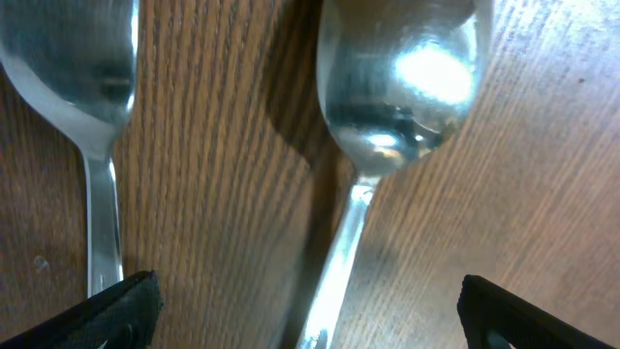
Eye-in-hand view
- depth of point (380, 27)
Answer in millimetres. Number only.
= 68
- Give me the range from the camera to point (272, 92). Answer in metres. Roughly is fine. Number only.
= 0.09
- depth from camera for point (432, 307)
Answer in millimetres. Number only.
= 127
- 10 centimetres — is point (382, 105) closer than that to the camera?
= yep
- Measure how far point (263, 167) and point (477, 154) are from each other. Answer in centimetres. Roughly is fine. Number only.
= 7
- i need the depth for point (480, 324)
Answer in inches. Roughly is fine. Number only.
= 3
